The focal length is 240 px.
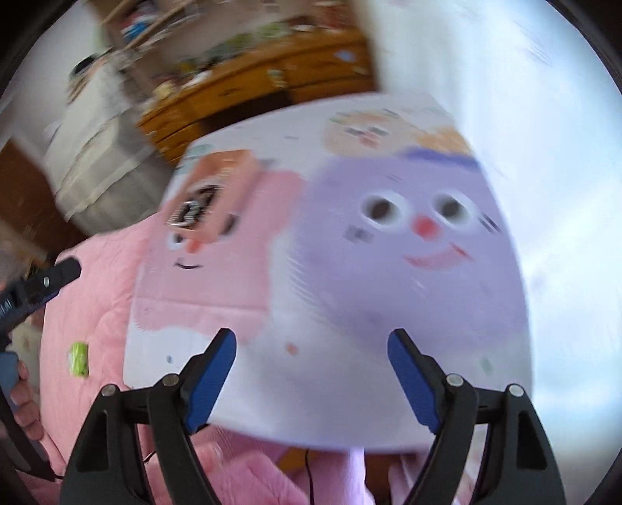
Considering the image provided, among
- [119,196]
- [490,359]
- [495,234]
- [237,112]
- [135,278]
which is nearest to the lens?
[490,359]

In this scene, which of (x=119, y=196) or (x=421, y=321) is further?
(x=119, y=196)

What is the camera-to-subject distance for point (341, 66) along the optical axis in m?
0.660

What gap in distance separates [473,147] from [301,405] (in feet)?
1.557

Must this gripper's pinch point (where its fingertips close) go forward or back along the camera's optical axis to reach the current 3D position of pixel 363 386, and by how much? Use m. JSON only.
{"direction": "forward", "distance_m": 0.102}

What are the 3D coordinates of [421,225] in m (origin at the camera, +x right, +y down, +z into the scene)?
(0.143, -0.056, 0.284)

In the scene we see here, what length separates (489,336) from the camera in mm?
208

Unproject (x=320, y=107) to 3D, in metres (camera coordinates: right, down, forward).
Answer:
(0.020, -0.370, 0.457)

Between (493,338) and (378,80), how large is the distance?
3.146ft

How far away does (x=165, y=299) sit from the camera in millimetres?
358

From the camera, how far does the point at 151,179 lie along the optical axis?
112.7cm

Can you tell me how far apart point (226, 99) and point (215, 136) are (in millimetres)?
486

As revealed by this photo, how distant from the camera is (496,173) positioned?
24.4 cm

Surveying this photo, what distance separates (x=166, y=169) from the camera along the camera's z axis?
1193 mm

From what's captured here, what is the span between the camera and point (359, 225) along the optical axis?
309mm

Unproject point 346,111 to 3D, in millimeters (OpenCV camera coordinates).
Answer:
(74, -335, 426)

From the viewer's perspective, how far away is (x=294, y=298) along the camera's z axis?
29.4 cm

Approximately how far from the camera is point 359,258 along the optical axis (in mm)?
291

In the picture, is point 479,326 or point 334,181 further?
point 334,181

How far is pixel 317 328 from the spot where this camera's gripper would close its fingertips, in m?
0.146

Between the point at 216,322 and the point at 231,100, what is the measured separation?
38.46 inches

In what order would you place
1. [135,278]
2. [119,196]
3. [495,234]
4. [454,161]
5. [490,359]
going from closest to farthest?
[490,359] → [495,234] → [454,161] → [135,278] → [119,196]

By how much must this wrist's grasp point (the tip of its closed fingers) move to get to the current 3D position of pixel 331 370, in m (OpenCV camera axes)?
(0.020, 0.078, 0.119)

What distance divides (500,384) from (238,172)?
48.7 cm

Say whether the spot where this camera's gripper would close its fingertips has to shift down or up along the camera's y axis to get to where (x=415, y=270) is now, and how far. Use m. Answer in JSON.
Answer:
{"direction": "up", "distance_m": 0.033}

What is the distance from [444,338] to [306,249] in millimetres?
206

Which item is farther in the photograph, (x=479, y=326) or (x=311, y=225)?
(x=311, y=225)
